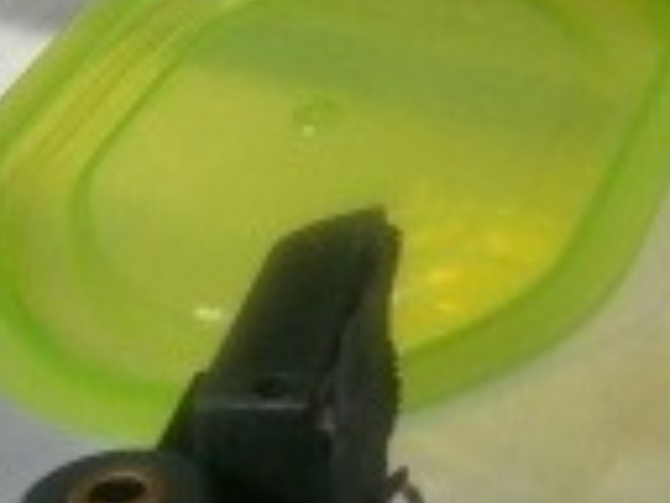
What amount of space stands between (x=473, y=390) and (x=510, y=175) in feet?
0.136

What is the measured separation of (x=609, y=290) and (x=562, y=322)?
2.0cm

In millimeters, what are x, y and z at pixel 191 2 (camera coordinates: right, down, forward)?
(-22, -38, 180)

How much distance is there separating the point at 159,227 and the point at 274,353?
75 mm

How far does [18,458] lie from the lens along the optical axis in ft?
0.767

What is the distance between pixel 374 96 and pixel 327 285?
0.076m

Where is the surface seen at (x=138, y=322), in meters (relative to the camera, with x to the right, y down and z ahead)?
(-0.022, 0.008, 0.136)

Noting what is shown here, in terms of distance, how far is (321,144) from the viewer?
0.513 feet

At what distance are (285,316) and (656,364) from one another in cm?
11.0

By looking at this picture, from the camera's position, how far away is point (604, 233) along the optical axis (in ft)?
0.418

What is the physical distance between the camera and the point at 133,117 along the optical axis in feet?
0.559

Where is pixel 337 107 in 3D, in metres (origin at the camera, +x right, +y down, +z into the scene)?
(0.001, -0.020, 0.161)

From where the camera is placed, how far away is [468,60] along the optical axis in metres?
0.158

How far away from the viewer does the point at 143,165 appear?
165mm

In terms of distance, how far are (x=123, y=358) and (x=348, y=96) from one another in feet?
0.177

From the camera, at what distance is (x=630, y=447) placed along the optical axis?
0.171 m

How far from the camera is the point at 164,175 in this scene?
6.38 inches

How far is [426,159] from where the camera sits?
145 millimetres
